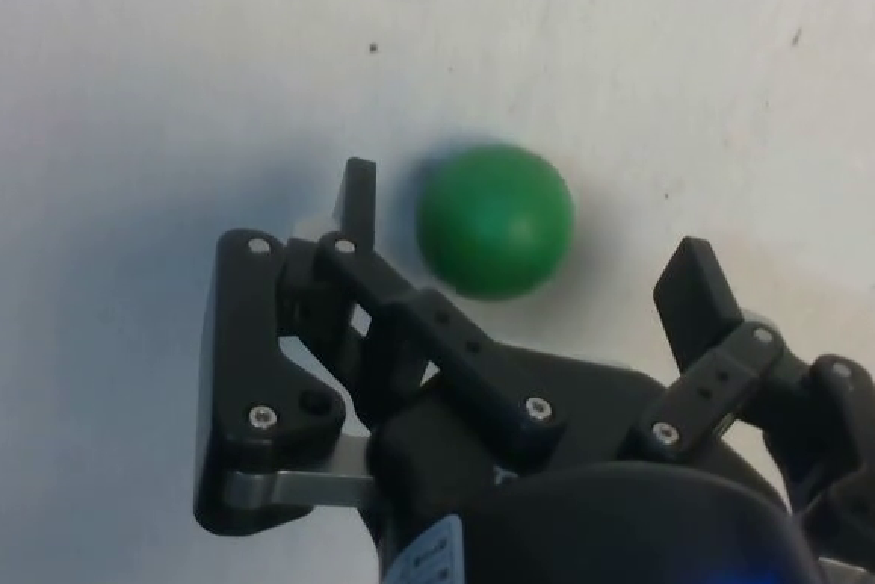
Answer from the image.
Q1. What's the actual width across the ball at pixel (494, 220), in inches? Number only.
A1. 1.7

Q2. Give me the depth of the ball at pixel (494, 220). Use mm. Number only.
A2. 238

